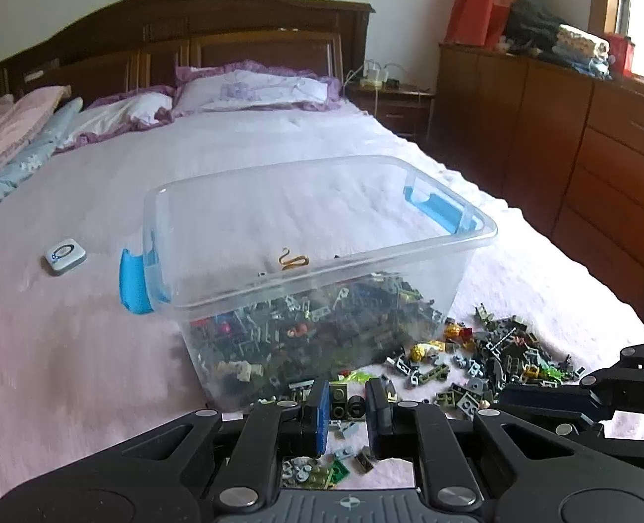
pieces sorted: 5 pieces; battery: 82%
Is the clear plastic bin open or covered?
The clear plastic bin is open, with no lid on it.

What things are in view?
In view are a bed with a wooden headboard, pillows, a clear bin with blue handles, many small plastic pieces, a small white device, a nightstand, a wooden dresser and a black gripper.

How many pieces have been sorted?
5 pieces have been sorted.

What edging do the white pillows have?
The white pillows have ruffled purple edging.

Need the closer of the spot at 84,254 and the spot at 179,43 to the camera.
The spot at 84,254

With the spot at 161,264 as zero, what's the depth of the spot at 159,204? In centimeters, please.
8.1 centimetres

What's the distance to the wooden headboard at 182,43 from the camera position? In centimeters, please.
150.9 centimetres

